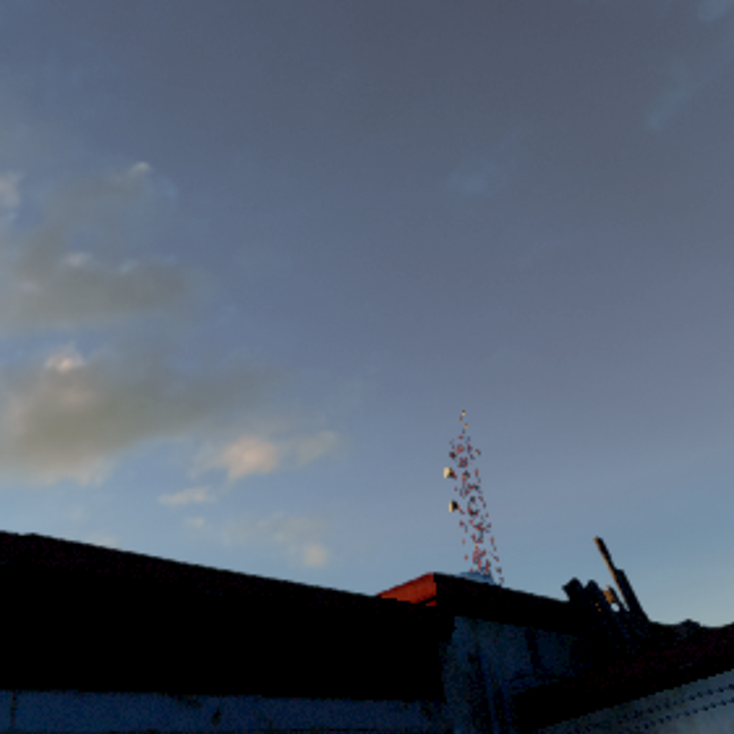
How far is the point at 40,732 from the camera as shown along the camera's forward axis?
3702 mm

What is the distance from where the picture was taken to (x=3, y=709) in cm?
364

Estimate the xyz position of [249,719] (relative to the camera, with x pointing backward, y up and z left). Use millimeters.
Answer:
(-4477, -1765, 529)

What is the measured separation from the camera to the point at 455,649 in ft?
19.8

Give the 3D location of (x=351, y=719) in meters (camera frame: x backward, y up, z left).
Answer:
(-5.00, -2.01, 0.03)

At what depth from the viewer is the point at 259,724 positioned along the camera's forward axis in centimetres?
451

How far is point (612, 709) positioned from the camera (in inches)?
231

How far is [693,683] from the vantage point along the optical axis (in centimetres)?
553

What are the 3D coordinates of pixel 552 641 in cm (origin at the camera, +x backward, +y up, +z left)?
(-714, -234, -166)

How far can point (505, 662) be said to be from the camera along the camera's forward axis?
21.2ft

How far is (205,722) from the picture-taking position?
14.0 feet

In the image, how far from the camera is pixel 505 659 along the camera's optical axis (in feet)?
21.2
